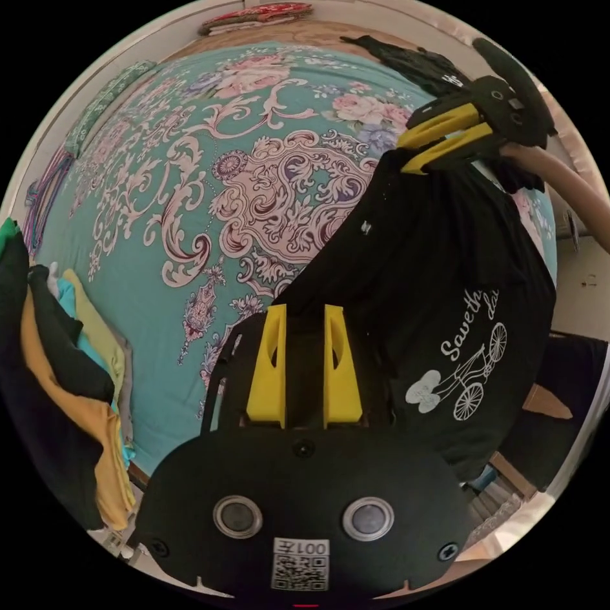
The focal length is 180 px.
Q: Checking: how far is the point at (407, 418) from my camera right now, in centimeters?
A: about 18.7 centimeters
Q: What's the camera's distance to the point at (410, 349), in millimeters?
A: about 183 millimeters
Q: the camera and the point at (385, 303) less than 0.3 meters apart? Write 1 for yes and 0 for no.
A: 1
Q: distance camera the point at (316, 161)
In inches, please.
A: about 6.9 inches
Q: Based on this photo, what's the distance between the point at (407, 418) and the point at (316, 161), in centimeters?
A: about 34.2 centimeters
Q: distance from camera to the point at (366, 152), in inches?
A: about 6.9 inches
